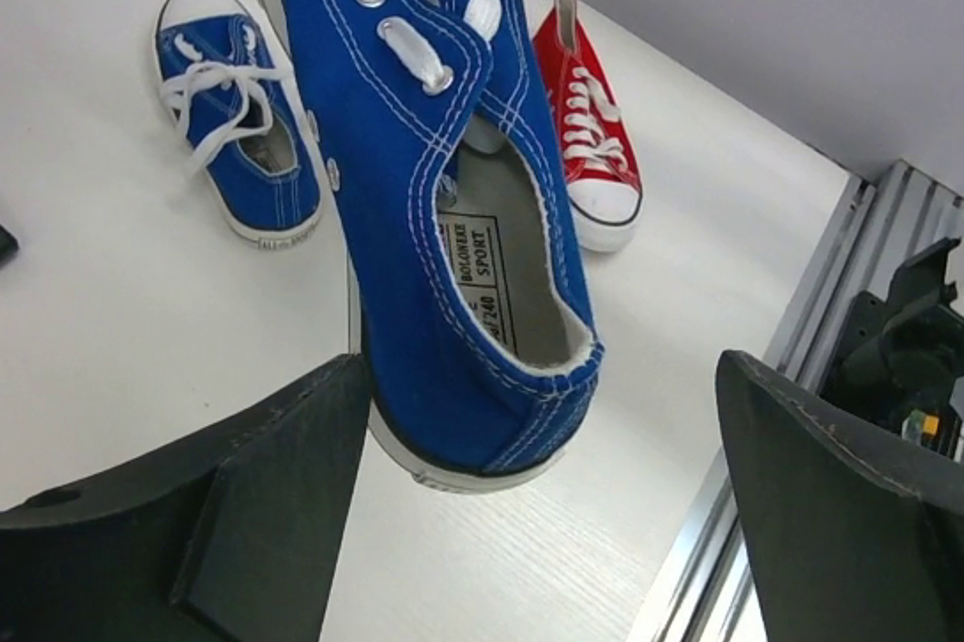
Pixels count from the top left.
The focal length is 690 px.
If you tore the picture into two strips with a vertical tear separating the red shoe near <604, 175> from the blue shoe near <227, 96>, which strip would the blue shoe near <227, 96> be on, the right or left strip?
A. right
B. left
B. left
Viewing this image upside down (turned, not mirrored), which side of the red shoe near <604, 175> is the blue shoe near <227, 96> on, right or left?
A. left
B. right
B. right
